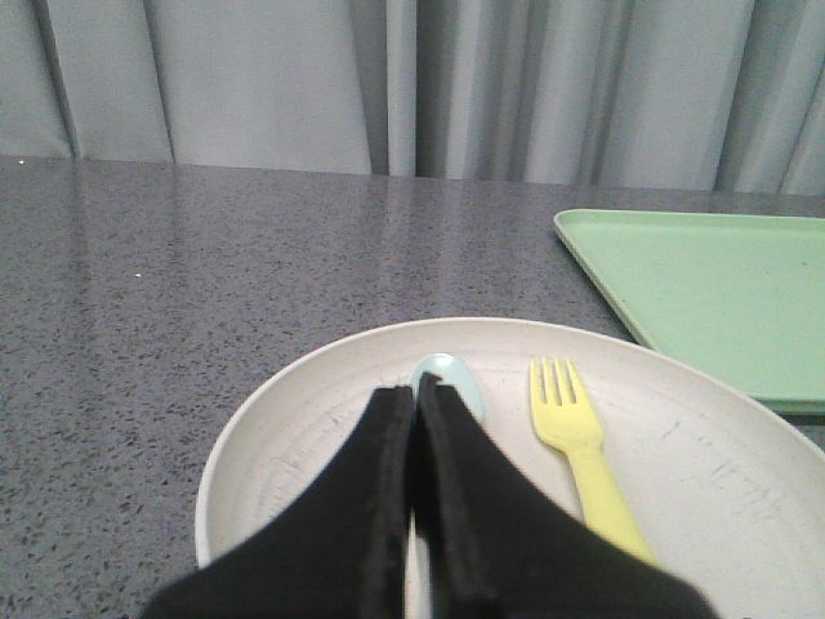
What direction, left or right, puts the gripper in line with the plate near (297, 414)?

left

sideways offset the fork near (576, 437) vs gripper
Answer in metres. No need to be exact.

right 0.06 metres

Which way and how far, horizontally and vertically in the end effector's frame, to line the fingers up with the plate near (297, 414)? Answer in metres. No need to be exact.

left 0.04 metres, down 0.06 metres

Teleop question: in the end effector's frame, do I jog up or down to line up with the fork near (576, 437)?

down

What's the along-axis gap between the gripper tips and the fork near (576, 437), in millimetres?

around 110 millimetres

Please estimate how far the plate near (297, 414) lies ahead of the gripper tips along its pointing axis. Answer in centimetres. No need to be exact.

around 11 centimetres

